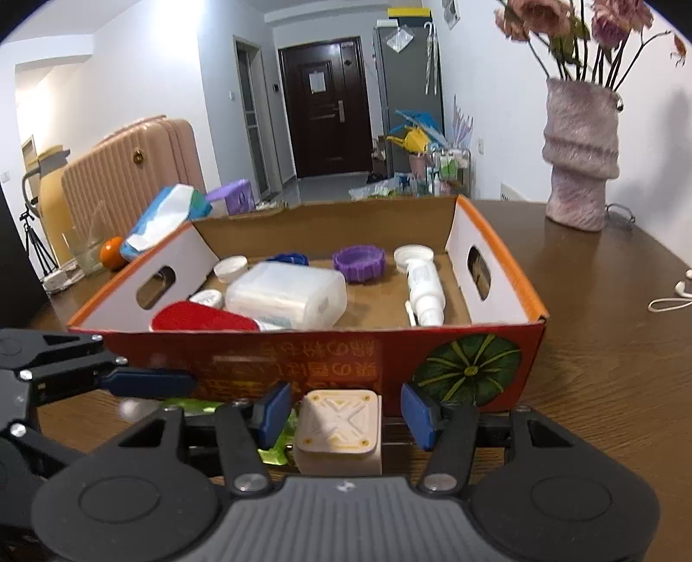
Distance to the surface at 260,105 exceeds distance to the surface at 591,266 by how much? Use centimeters. Answer: 303.6 cm.
Where along the depth axis is the cream square block at pixel 340,426, counting from the camera? Use centimeters. Answer: 15.1 cm.
Is the camera closer to the surface at 505,362 than to the surface at 187,134? Yes or no? Answer: Yes.
Estimate how far from the lens the surface at 238,97 is. Use centimeters. Answer: 267.0 cm.
quick q: the surface at 232,294 under 20 cm from the cam? Yes or no? Answer: No.
Between the cream square block at pixel 340,426 and the surface at 260,105, how far is it? Use centimeters. Answer: 430.8 cm.
distance from camera to the surface at 277,42? Use centimeters. Answer: 332.9 cm.
Calculate the distance from the surface at 187,134 to the surface at 505,362. Use centimeters. Answer: 64.6 cm.
